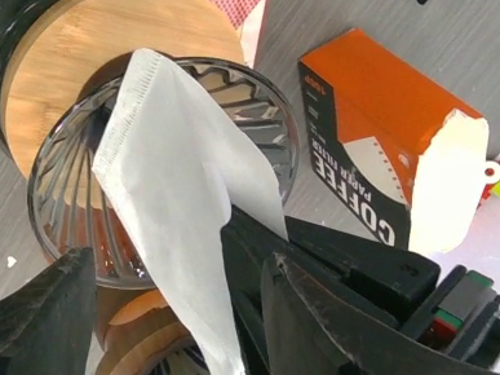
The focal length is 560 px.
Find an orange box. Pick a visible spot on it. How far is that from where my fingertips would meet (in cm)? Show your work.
Where the fingertips would meet: pixel (176, 252), depth ≈ 14.9 cm
Orange box: pixel (398, 137), depth ≈ 35.5 cm
Forward = object depth - fingertip depth = 35.5 - 14.9 = 20.6 cm
Right of the fingertips ≈ 13.7 cm
Down from the fingertips ≈ -4.7 cm
Distance = √(forward² + right² + down²) = √(20.6² + 13.7² + (-4.7)²) = 25.2 cm
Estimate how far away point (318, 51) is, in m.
0.424
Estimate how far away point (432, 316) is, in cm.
15.3
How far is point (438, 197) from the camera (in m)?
0.376
